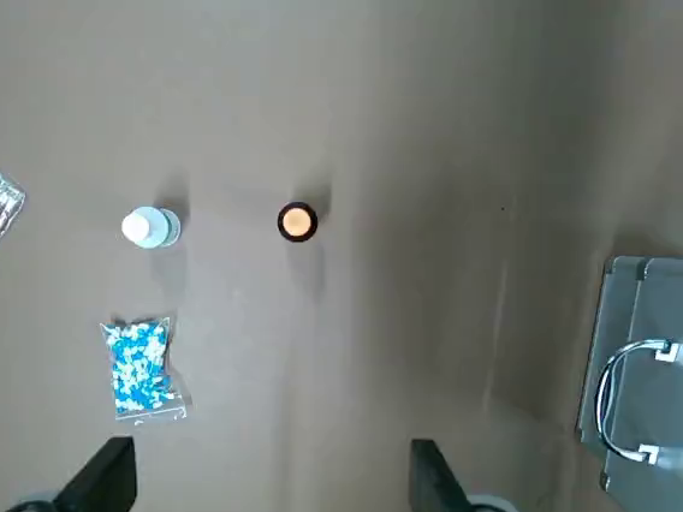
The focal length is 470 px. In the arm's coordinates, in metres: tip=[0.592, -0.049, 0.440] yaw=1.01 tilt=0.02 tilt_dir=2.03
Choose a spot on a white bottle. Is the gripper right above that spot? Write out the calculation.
White bottle: at (149, 227)
Going straight down, the gripper lands at: (296, 295)
Gap right in the image ≈ -0.156 m
Gap up in the image ≈ 0.084 m
Image right, in the arm's axes = (cos(yaw), sin(yaw)) = (cos(1.01), sin(1.01)) = (0.532, 0.847)
Image up, in the arm's axes = (-sin(yaw), cos(yaw)) = (-0.847, 0.532)
Move = gap right × image right + gap up × image up = -0.156 × (0.532, 0.847) + 0.084 × (-0.847, 0.532) = (-0.154, -0.087) m
Target = tip + move = (0.592, -0.049) + (-0.154, -0.087) = (0.438, -0.136) m
Distance to move = √((-0.154)² + (-0.087)²) = 0.177 m
Lined up (within 0.02 m)? 0.177 ≥ 0.02, so no
